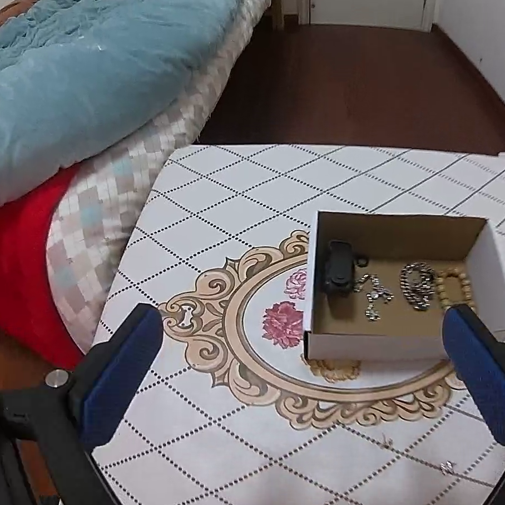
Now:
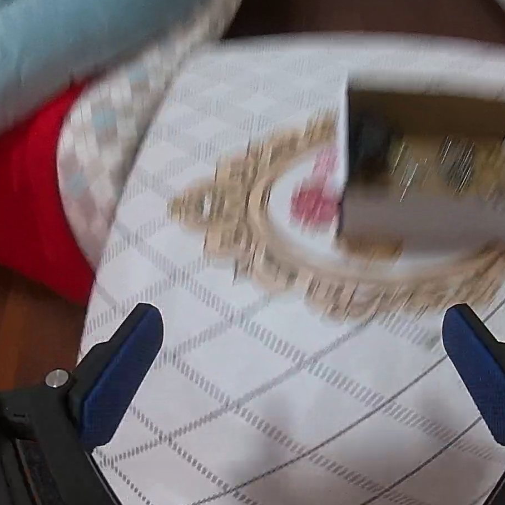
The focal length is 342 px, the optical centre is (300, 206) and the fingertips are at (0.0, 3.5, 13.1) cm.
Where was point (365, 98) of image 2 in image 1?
[334, 222]
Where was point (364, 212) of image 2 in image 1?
[325, 341]
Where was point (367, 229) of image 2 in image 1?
[329, 355]
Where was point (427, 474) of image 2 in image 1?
out of view
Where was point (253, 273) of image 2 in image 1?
[229, 382]
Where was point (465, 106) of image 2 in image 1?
[431, 225]
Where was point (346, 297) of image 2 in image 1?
[309, 411]
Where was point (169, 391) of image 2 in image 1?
[155, 476]
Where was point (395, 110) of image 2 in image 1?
[362, 231]
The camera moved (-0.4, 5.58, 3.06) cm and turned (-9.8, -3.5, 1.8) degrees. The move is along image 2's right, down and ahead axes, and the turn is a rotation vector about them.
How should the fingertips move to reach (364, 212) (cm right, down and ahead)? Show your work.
Same point in image 1: (325, 341)
Lens distortion: too large to triangulate
Depth ≈ 22.7 cm
Right of the camera = (x − centre x) × depth / focal length = (364 − 300) × 22.7 / 342 = 4.2 cm
Down from the camera = (y − centre y) × depth / focal length = (212 − 206) × 22.7 / 342 = 0.4 cm
From the fingertips = (right, down, depth) − fingertips = (4.2, 0.4, 22.7) − (0.0, 3.5, 13.1) = (4.2, -3.1, 9.6) cm
Would closing now pinch that exact spot? no
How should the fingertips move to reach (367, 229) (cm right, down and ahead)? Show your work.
Same point in image 1: (329, 355)
Lens distortion: too large to triangulate
Depth ≈ 24.7 cm
Right of the camera = (x − centre x) × depth / focal length = (367 − 300) × 24.7 / 342 = 4.8 cm
Down from the camera = (y − centre y) × depth / focal length = (229 − 206) × 24.7 / 342 = 1.7 cm
From the fingertips = (right, down, depth) − fingertips = (4.8, 1.7, 24.7) − (0.0, 3.5, 13.1) = (4.8, -1.8, 11.6) cm
Would closing now pinch that exact spot? no
